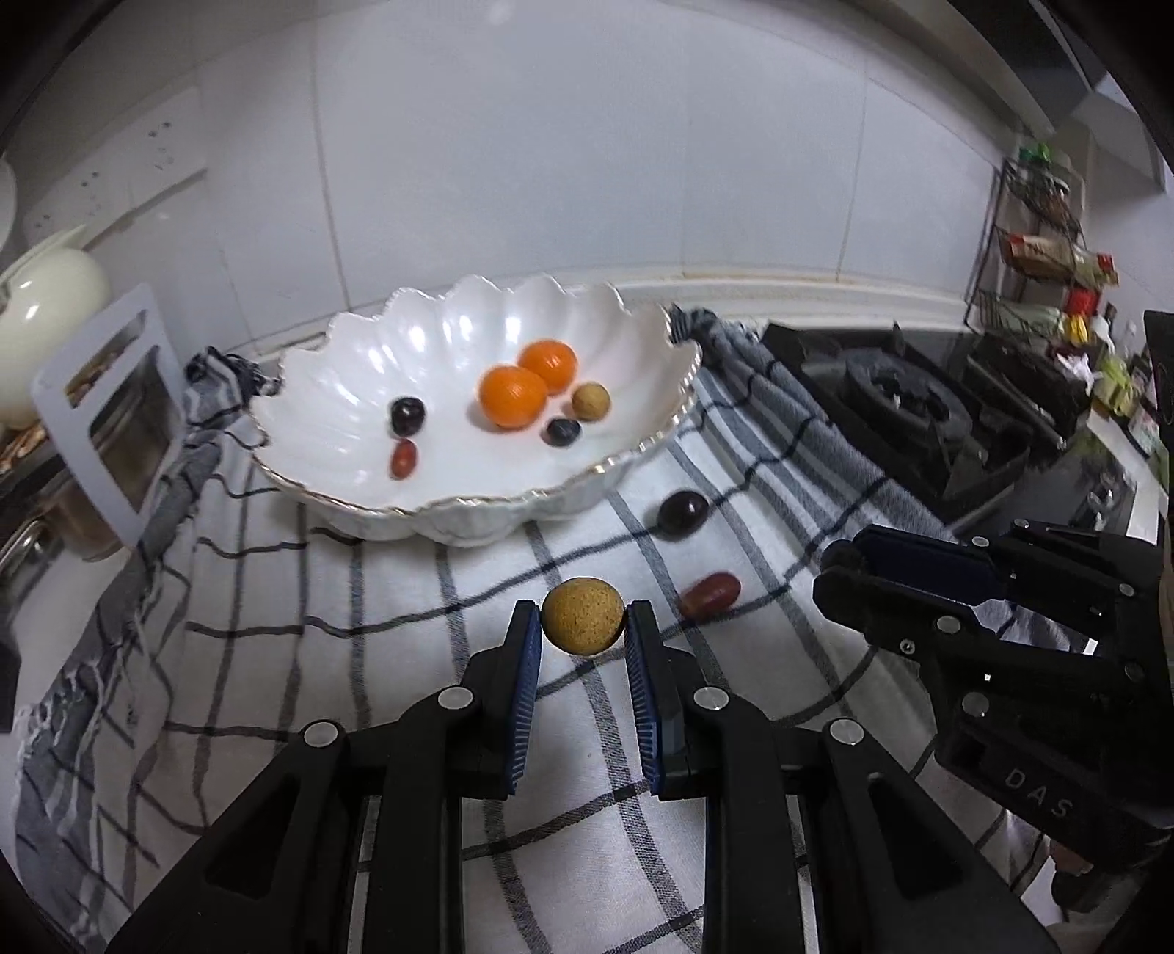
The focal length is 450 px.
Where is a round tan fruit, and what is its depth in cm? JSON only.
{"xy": [583, 616], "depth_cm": 11.4}
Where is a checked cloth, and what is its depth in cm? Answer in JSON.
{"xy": [398, 667], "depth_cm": 18.9}
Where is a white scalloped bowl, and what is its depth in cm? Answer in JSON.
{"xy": [352, 373], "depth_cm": 30.7}
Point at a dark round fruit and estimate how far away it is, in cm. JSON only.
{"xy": [683, 511], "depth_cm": 23.6}
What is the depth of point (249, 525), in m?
0.249
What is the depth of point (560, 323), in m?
0.364
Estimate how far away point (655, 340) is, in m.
0.303
